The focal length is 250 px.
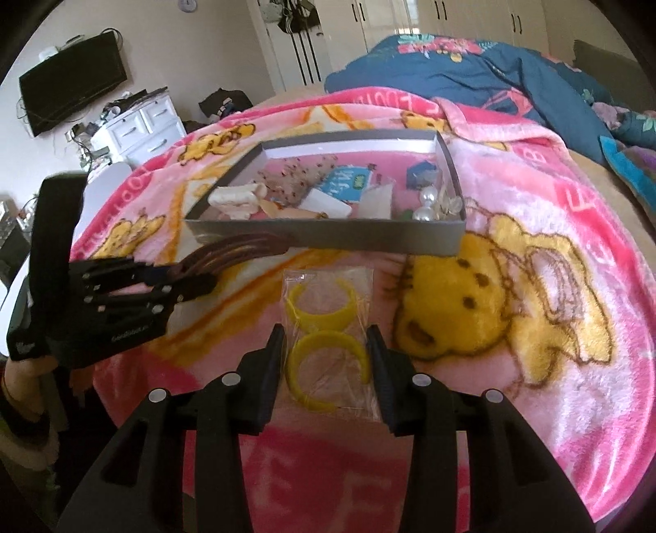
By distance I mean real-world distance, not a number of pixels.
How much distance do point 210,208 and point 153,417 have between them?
1.001 feet

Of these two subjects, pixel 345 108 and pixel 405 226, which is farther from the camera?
pixel 345 108

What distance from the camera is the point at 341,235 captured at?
21.8 cm

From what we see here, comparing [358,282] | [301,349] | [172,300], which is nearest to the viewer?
[301,349]

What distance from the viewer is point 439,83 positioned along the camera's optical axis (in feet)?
1.306

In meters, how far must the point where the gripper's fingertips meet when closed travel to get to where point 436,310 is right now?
0.088

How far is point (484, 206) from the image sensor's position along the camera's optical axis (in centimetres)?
22.8

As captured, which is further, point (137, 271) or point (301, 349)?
point (137, 271)

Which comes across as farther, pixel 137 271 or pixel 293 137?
pixel 293 137

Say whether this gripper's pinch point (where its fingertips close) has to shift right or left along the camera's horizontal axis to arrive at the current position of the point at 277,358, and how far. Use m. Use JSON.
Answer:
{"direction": "left", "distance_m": 0.020}

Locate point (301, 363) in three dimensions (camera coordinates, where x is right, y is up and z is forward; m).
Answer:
(-0.011, -0.043, 0.108)

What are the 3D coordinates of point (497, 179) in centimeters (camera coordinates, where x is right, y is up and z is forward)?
(21.8, 11.4, 25.1)

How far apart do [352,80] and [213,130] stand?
0.436 metres

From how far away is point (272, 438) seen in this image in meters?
0.128

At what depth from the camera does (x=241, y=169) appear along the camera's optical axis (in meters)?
0.361

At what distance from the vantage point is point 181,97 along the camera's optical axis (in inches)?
59.33

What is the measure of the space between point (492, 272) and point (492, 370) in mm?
85

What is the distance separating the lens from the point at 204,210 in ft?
0.977

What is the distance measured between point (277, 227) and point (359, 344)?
0.152m

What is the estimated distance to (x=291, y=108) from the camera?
60.3 centimetres

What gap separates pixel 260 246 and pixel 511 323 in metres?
0.206

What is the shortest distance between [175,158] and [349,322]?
0.687m

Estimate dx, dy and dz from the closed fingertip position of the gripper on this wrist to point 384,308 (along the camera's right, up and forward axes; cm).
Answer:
(4.2, 0.7, 5.1)

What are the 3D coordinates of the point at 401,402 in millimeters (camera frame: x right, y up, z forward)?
(23, -41, 69)

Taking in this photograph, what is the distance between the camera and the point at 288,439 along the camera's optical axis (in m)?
0.126

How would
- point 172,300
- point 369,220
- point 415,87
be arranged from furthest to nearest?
1. point 415,87
2. point 369,220
3. point 172,300

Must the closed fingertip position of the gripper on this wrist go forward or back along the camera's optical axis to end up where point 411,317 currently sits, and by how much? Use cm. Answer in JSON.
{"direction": "forward", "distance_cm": 4.0}
